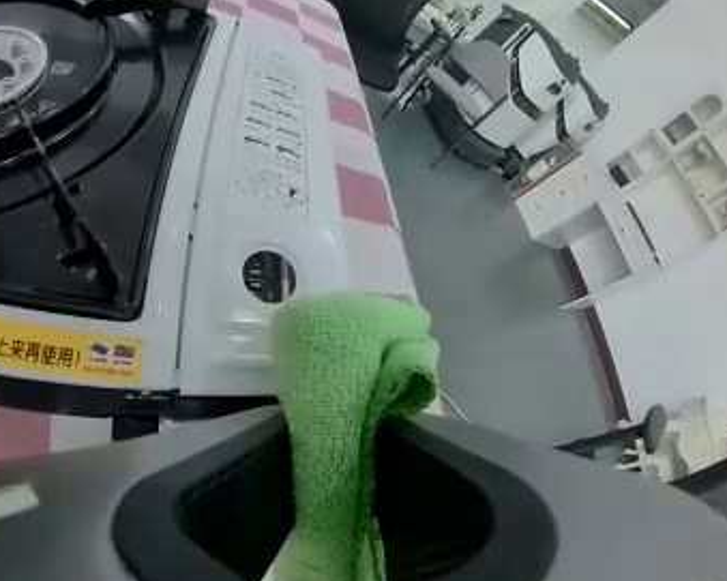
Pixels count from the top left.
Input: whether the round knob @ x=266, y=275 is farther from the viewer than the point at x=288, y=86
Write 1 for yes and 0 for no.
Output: 0
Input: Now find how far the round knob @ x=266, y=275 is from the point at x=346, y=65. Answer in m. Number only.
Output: 0.427
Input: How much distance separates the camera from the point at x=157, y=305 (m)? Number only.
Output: 0.096
